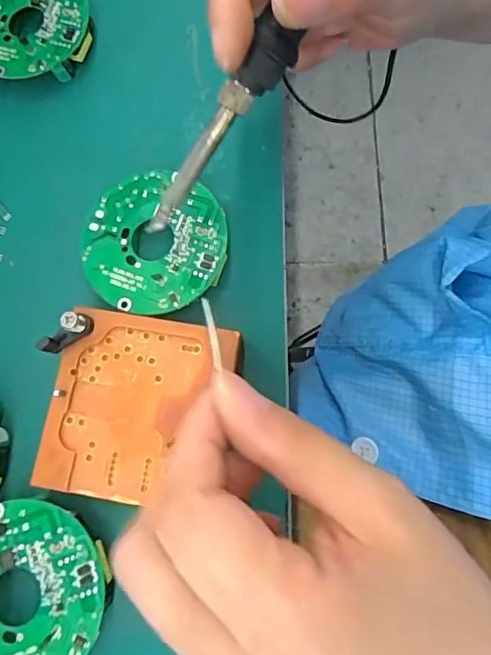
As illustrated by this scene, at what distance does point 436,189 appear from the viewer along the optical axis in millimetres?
989

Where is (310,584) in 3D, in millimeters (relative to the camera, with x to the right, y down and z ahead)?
(14, 56, 121)

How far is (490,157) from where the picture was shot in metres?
0.990

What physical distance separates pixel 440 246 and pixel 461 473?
15.5 centimetres

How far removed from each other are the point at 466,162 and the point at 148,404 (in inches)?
39.42

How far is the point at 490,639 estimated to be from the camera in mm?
136

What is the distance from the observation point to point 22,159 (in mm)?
238

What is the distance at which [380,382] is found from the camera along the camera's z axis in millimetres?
387

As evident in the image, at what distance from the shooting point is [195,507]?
0.410 ft

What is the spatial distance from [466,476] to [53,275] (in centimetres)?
28.7

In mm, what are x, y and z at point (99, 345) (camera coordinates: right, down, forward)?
(-61, 6, 208)

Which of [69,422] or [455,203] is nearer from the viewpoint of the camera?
[69,422]

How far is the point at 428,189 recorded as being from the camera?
992mm

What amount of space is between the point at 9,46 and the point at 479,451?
36.4 centimetres

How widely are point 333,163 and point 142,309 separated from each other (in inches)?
34.31

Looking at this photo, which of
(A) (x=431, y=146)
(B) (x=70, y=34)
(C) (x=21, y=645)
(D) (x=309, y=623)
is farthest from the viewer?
(A) (x=431, y=146)

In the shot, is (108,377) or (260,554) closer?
(260,554)

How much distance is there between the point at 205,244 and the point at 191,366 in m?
0.053

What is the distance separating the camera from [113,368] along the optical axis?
206 mm

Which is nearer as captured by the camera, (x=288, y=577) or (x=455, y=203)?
(x=288, y=577)

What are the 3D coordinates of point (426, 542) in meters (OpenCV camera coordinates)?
(0.047, 0.055, 0.140)

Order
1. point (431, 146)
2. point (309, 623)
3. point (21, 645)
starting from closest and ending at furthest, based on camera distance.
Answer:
point (309, 623)
point (21, 645)
point (431, 146)

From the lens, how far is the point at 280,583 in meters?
0.118
